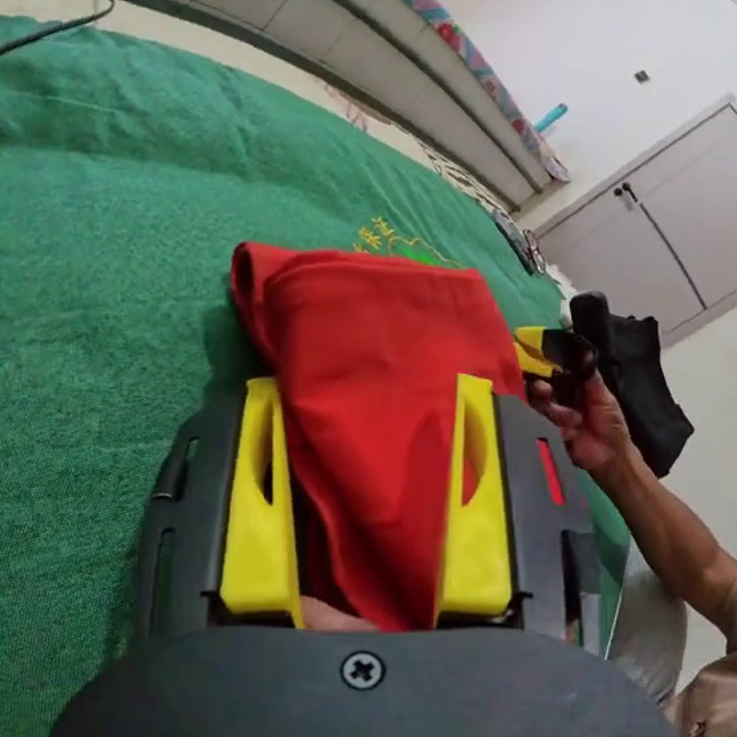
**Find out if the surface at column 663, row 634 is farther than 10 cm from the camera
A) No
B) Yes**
B

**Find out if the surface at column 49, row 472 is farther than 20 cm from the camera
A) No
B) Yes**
A

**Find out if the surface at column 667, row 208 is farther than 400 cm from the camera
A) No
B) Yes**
A

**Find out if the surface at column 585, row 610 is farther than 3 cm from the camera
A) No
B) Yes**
B

